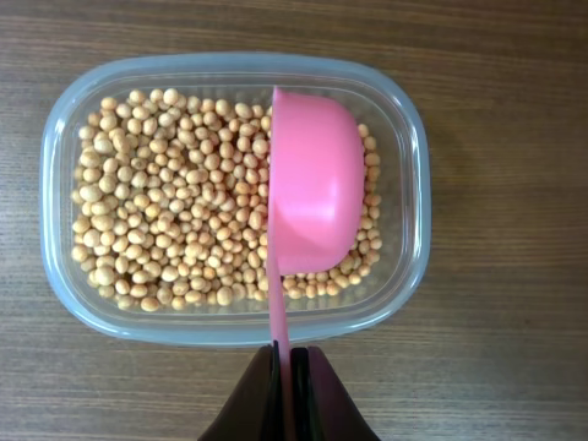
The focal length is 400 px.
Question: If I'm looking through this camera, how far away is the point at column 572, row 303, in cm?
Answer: 25.2

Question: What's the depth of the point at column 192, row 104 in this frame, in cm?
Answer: 17.5

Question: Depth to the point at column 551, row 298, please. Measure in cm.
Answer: 25.1

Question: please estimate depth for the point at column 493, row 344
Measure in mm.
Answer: 247

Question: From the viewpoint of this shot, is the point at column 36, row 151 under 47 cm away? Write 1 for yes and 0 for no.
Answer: 1

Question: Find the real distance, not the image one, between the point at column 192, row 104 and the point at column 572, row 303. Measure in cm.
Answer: 25.7

